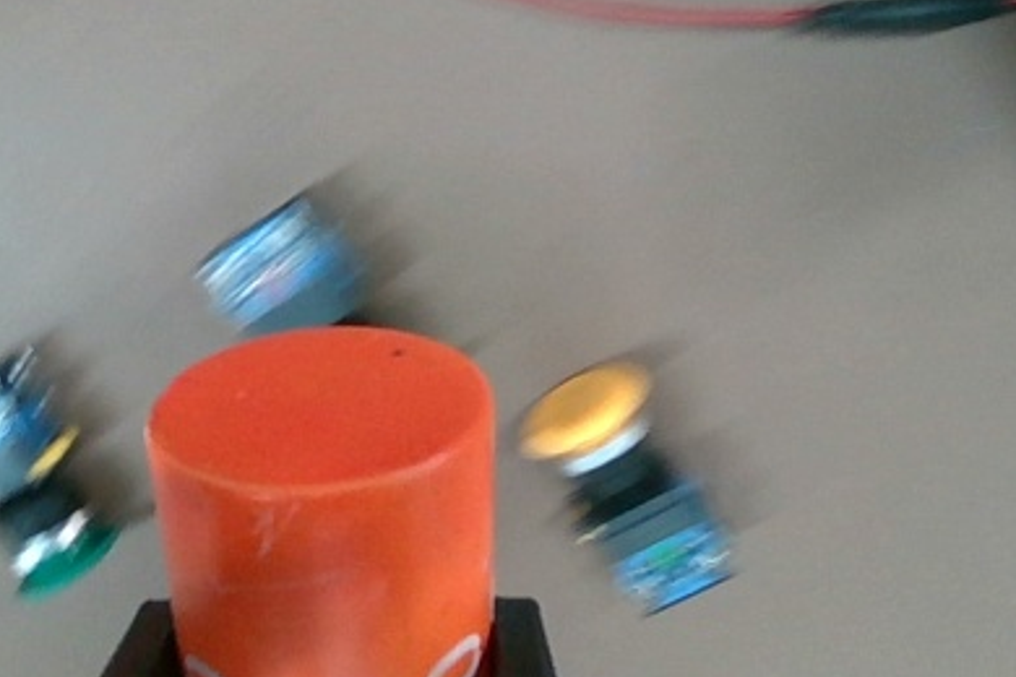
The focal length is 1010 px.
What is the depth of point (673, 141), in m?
0.320
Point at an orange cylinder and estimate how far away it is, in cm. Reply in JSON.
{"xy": [324, 456], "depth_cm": 11.6}
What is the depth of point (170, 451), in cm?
11.9
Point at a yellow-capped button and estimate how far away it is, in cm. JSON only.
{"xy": [595, 404], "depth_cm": 32.2}
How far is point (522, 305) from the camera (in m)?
0.340
